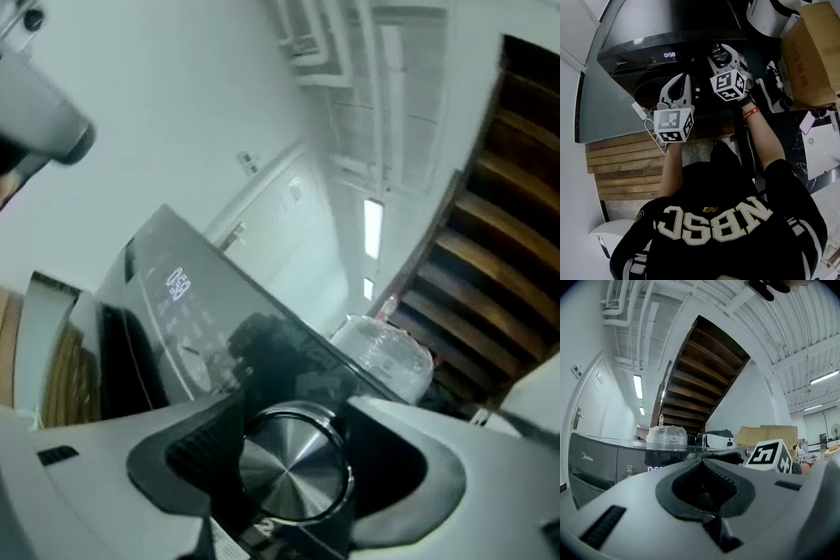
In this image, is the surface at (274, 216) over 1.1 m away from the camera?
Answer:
Yes
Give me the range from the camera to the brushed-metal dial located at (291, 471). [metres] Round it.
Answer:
Around 0.07 m
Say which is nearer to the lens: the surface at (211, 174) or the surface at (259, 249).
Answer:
The surface at (211, 174)
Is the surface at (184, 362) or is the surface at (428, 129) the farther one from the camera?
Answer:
The surface at (428, 129)
